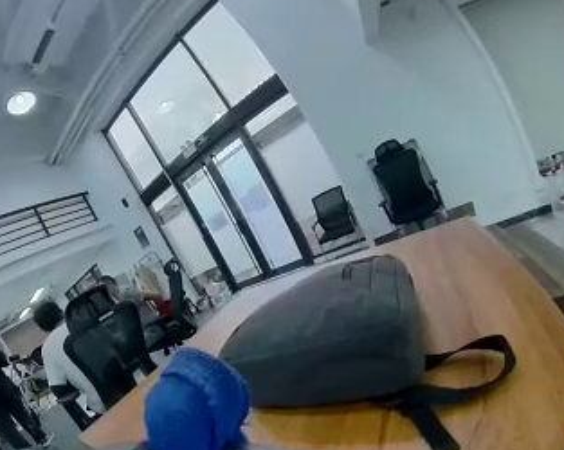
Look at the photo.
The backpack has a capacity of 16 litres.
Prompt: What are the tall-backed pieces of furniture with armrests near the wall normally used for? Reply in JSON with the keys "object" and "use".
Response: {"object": "office chair", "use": "sitting on, usually while working at a desk"}

Prompt: which is deeper pixel (426,256) or pixel (58,80)
Response: Pixel (58,80).

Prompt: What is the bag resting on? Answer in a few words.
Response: On a wooden table.

Prompt: What's the depth to pixel (18,179)?
Response: 4.20 m.

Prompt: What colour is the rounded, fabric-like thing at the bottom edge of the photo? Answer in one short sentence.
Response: It is blue.

Prompt: Need depth of pixel (282,159) from the camera.
Response: 4.44 m.

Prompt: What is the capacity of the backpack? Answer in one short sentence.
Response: The backpack has a capacity of 16 litres.

Prompt: I'd like the distance from the camera to the backpack seen at (327,332).
Response: 0.34 m.

